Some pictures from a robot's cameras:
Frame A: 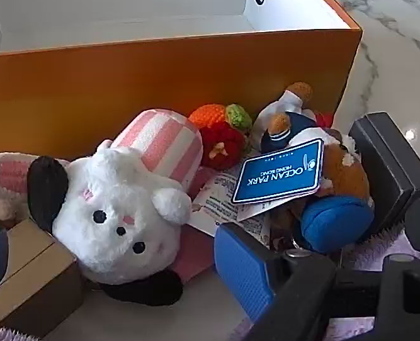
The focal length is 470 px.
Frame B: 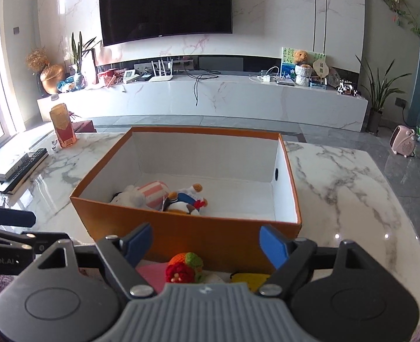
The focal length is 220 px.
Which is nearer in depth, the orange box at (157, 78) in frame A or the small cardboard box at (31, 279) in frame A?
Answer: the small cardboard box
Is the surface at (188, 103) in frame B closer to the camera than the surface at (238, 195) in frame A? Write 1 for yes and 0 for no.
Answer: 0
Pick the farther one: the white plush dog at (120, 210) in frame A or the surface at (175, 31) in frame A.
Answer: the surface at (175, 31) in frame A
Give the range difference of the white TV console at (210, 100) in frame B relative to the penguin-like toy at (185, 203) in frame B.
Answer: 1410 mm
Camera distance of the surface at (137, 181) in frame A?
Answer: 257 mm
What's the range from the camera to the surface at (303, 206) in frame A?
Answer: 289 mm
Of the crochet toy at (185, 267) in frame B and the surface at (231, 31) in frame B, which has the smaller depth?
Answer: the crochet toy at (185, 267) in frame B
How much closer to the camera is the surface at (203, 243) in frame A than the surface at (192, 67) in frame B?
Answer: 1529 mm
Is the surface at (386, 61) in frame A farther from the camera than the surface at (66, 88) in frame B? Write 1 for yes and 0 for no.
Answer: 0
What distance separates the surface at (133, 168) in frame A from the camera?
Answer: 259 mm
